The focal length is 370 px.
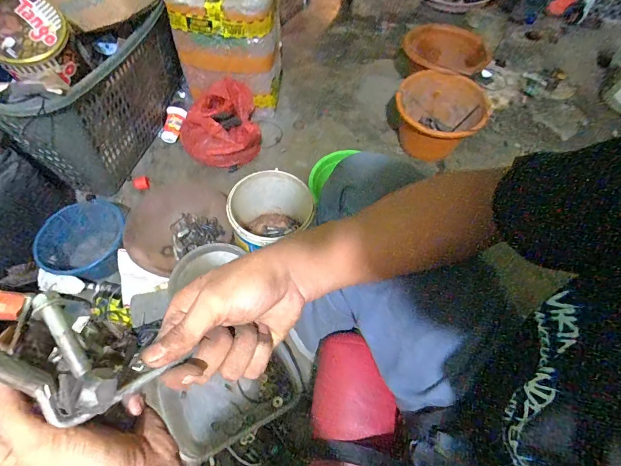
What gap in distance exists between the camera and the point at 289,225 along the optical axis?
91.3cm

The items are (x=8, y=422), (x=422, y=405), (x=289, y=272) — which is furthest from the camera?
(x=422, y=405)

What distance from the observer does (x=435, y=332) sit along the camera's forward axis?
451 millimetres

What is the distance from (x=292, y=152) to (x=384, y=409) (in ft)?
2.255

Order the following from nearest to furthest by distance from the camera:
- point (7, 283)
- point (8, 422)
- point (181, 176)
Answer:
point (8, 422) < point (7, 283) < point (181, 176)

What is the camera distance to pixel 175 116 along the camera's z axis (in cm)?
106.4

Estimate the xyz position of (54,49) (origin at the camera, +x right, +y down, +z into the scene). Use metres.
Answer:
(-0.465, -0.334, 0.664)

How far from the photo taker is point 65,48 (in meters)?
0.683

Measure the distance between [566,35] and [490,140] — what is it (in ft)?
2.666

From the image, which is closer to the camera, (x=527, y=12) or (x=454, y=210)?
(x=454, y=210)

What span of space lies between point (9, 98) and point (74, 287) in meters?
0.391

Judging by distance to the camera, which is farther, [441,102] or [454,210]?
[441,102]

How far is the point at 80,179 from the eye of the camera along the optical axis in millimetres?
883

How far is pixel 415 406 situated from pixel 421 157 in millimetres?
785

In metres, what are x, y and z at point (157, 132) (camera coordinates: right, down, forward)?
(-0.438, -0.288, 1.048)

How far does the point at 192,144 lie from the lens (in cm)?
98.6

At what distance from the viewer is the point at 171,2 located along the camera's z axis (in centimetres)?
84.1

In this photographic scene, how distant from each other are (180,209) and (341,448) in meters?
0.651

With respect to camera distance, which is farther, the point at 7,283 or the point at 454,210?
the point at 7,283

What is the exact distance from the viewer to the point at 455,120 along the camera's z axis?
1074 mm

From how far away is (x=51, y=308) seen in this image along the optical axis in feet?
0.691

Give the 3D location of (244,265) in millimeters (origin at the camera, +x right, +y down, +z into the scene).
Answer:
(-49, 24, 272)

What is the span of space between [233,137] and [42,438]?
0.822m
